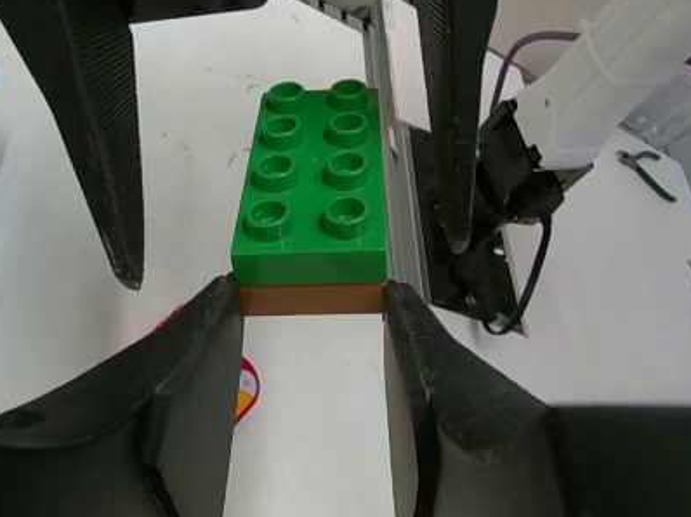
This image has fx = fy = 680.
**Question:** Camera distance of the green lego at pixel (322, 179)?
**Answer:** 15 centimeters

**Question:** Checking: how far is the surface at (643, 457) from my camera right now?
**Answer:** 3 centimeters

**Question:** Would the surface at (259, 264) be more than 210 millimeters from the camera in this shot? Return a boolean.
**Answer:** false

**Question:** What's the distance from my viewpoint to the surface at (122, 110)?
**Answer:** 16 centimeters

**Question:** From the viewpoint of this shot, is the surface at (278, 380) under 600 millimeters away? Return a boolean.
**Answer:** true

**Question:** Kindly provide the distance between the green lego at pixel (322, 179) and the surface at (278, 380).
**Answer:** 33 centimeters

